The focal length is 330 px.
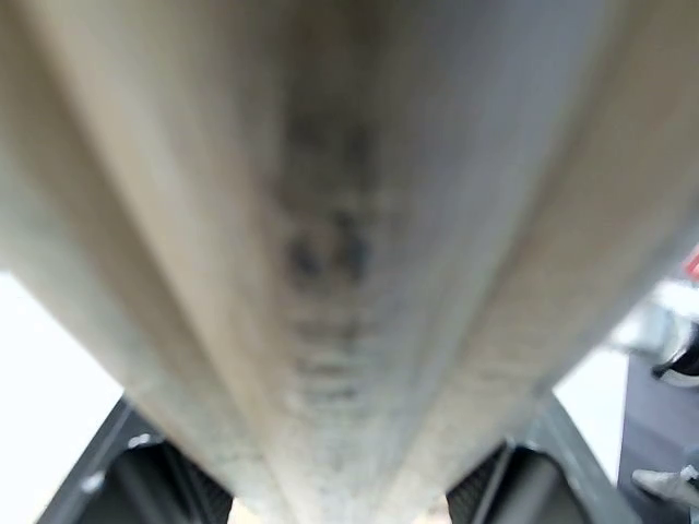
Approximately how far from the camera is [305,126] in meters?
0.032

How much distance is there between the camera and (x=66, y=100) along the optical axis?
0.109 feet

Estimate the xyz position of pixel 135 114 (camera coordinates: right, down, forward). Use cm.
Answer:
(-2.1, -1.6, 3.3)

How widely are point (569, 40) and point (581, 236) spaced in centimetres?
2.0

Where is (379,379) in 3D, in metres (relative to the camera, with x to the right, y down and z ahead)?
(0.004, 0.015, 0.048)

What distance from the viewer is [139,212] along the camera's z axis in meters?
0.037

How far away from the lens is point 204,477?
0.200ft

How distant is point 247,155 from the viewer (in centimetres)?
3.3

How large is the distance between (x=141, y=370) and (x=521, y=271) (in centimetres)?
5.4

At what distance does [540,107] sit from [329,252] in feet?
0.084

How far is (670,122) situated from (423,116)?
0.026 m

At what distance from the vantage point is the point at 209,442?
0.057m

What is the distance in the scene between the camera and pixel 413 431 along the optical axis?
0.055 metres

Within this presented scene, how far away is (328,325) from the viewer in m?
0.043

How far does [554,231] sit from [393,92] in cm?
2.5

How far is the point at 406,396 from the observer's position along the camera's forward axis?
5.1 centimetres

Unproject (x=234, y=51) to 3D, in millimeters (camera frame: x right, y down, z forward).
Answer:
(-10, -20, 30)
